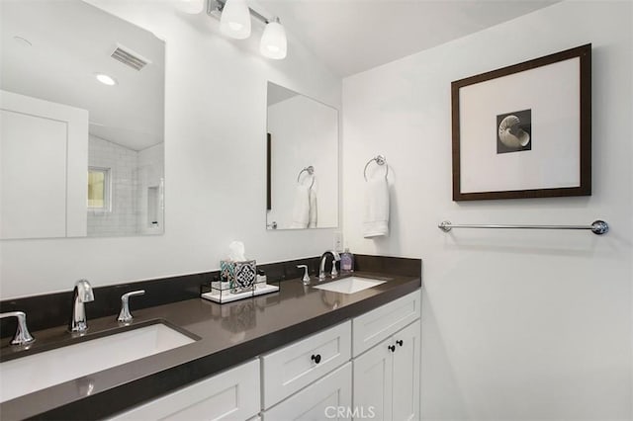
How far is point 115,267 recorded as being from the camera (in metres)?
1.14

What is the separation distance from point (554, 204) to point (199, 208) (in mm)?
1536

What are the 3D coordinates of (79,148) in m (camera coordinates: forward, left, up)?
(1.07, 0.77, 0.20)

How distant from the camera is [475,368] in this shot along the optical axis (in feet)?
5.37

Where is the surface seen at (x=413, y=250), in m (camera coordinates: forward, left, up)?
(1.85, -0.55, -0.23)

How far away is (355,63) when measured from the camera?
2.00 meters

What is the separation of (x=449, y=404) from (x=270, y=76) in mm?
1951

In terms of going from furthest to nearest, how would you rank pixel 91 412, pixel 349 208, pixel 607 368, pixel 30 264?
pixel 349 208
pixel 607 368
pixel 30 264
pixel 91 412

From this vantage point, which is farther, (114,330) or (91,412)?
(114,330)

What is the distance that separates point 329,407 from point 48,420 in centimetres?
85

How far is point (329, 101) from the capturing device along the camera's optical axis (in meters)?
2.08

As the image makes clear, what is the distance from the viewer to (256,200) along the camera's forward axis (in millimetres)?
1629

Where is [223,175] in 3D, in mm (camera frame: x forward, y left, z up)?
(1477, 423, 159)

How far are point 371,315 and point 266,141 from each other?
38.6 inches

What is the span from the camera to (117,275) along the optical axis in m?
1.14

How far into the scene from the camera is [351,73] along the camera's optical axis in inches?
82.6

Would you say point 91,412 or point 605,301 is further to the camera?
point 605,301

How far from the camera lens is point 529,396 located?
1.49m

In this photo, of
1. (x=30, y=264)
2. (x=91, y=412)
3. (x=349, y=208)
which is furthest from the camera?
(x=349, y=208)

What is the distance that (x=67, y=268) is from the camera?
1040 millimetres

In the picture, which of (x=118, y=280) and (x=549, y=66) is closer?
(x=118, y=280)

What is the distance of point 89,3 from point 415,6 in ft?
4.44

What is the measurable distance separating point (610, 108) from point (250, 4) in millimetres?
1613
